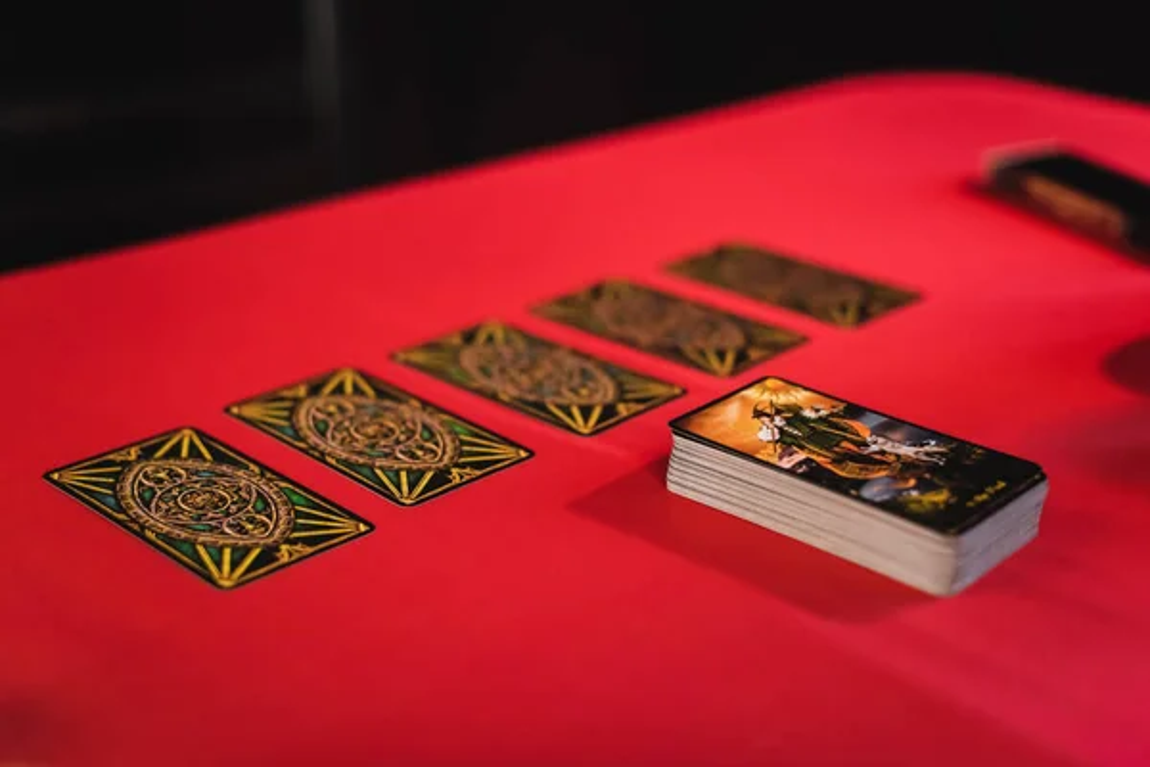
For this image, determine the depth of the tarot card at column 863, row 455.
(A) 110.6 centimetres (B) 253.4 centimetres (C) 73.0 centimetres (D) 167.4 centimetres
-> C
Camera-to-deck of tarot cards range?
(A) 71.1 centimetres (B) 45.8 centimetres (C) 110.4 centimetres
-> A
Is the point at column 75, row 626 less than 100 centimetres away from where the picture was taken?
(A) Yes (B) No
-> A
Which has the larger distance to the camera, the point at column 482, row 641 or the point at column 112, row 420?
(A) the point at column 112, row 420 (B) the point at column 482, row 641
-> A
How far from the deck of tarot cards at column 859, row 482 is the point at column 75, row 626?
(A) 6.4 centimetres (B) 25.7 centimetres (C) 16.2 centimetres (D) 10.2 centimetres
-> B
How far is the point at column 650, row 388 from where the picture was taken?
(A) 234.4 centimetres (B) 83.0 centimetres (C) 393.9 centimetres (D) 139.5 centimetres
-> B
Determine the distance from the tarot card at column 863, row 455 to the point at column 112, row 420.
(A) 27.6 centimetres (B) 43.4 centimetres
-> A
